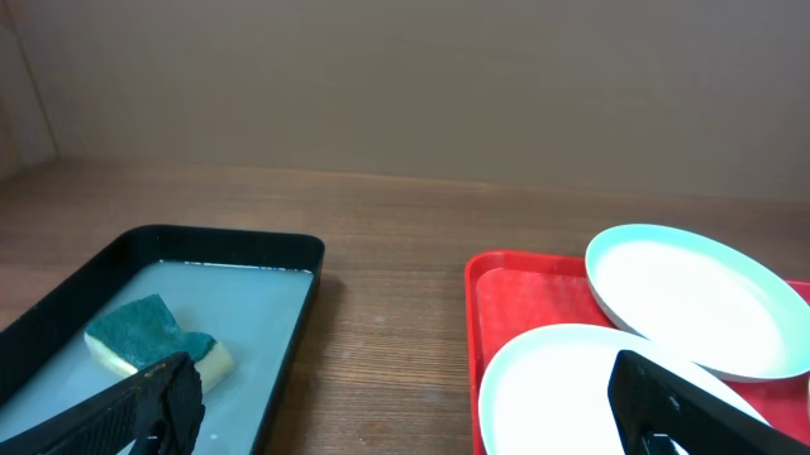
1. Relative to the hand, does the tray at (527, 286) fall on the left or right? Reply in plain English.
Right.
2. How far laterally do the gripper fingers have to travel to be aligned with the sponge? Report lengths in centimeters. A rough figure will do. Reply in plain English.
I'd say 18 centimetres to the left.
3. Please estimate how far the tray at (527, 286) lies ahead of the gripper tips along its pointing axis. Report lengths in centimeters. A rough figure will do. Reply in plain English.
The tray at (527, 286) is 26 centimetres ahead.
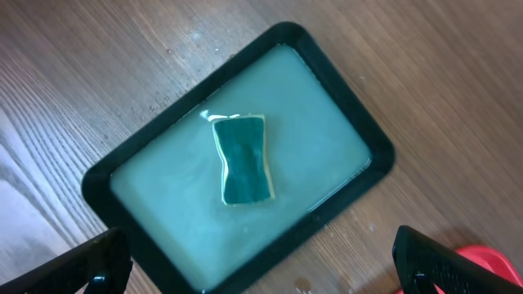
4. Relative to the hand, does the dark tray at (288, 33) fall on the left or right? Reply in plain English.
Right.
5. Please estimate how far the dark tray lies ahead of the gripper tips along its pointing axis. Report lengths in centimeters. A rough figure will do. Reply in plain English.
The dark tray is 25 centimetres ahead.
